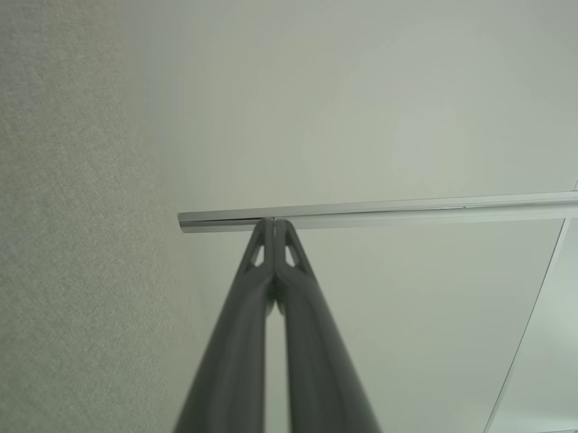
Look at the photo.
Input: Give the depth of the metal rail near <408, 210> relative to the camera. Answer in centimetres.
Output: Looks like 75.4 centimetres.
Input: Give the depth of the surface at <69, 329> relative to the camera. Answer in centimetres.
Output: Looks like 19.6 centimetres.
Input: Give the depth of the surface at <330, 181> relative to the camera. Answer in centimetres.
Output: Looks like 72.1 centimetres.
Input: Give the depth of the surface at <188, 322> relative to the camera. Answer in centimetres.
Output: Looks like 41.8 centimetres.
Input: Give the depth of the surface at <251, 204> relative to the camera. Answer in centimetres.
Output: Looks like 74.7 centimetres.
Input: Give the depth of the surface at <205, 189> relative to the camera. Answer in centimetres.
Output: Looks like 72.4 centimetres.
